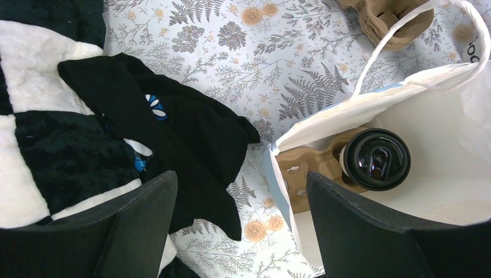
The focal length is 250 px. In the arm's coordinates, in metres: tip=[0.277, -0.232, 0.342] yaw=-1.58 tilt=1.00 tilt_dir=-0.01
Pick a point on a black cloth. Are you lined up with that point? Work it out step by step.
Black cloth: at (197, 138)
Where the gripper would land, going straight down: (244, 172)
Offset right in the image ≈ -0.088 m
Offset up in the image ≈ 0.061 m
Image right, in the arm's axes = (cos(yaw), sin(yaw)) = (cos(-1.58), sin(-1.58)) = (-0.009, -1.000)
Image up, in the arm's axes = (-sin(yaw), cos(yaw)) = (1.000, -0.009)
Move = offset right × image right + offset up × image up = -0.088 × (-0.009, -1.000) + 0.061 × (1.000, -0.009) = (0.062, 0.087) m
Target = tip + move = (0.277, -0.232) + (0.062, 0.087) = (0.339, -0.145) m
Length of the move = √(0.062² + 0.087²) = 0.107 m
Lined up (within 0.02 m)? 0.107 ≥ 0.02, so no
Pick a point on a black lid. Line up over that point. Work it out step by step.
Black lid: at (376, 149)
Where the gripper would land, going straight down: (244, 172)
Offset right in the image ≈ 0.183 m
Offset up in the image ≈ 0.034 m
Image right, in the arm's axes = (cos(yaw), sin(yaw)) = (cos(-1.58), sin(-1.58)) = (-0.009, -1.000)
Image up, in the arm's axes = (-sin(yaw), cos(yaw)) = (1.000, -0.009)
Move = offset right × image right + offset up × image up = 0.183 × (-0.009, -1.000) + 0.034 × (1.000, -0.009) = (0.032, -0.183) m
Target = tip + move = (0.277, -0.232) + (0.032, -0.183) = (0.309, -0.415) m
Length of the move = √(0.032² + (-0.183)²) = 0.186 m
Lined up to begin with (within 0.02 m)? 0.186 ≥ 0.02, so no
